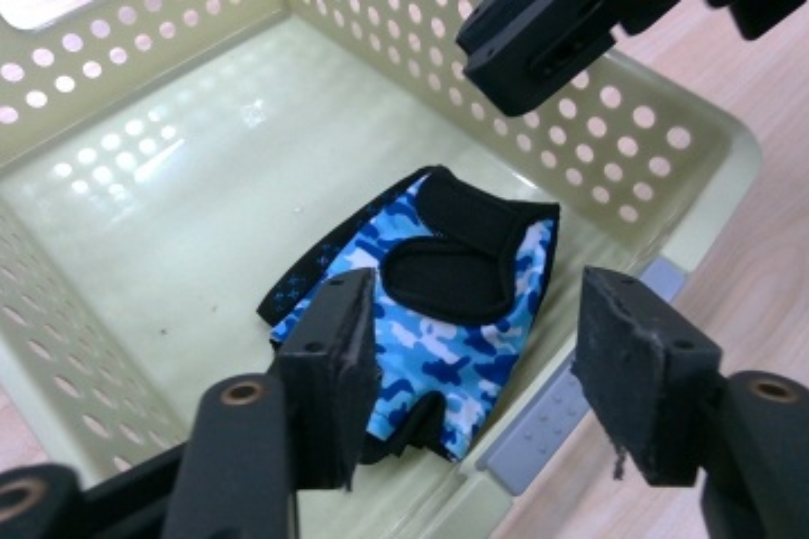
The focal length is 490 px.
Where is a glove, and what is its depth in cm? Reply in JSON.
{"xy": [455, 243], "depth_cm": 20.8}
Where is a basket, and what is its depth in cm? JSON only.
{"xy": [187, 129], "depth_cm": 26.5}
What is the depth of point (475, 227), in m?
0.208
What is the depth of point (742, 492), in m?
0.061
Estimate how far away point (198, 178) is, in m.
0.250
